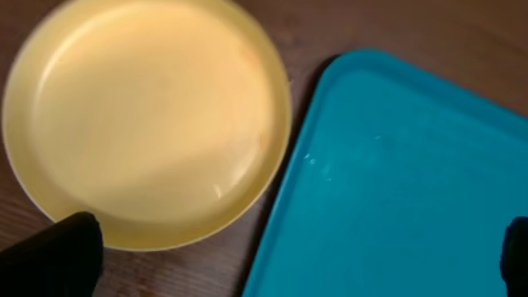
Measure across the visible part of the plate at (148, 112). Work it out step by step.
Actual size ≈ 18.3 cm
Edges: (3, 113), (289, 113)
Size in the image = 289 − 3 = 286 px
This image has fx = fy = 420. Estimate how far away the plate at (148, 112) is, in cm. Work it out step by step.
Depth = focal length × actual size / size in the image = 420 × 18.3 / 286 = 26.9 cm
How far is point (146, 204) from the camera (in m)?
0.285
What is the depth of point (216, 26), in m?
0.311
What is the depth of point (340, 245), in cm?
32.5
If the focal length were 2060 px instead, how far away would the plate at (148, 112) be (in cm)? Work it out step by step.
Depth = focal length × actual size / size in the image = 2060 × 18.3 / 286 = 131.8 cm
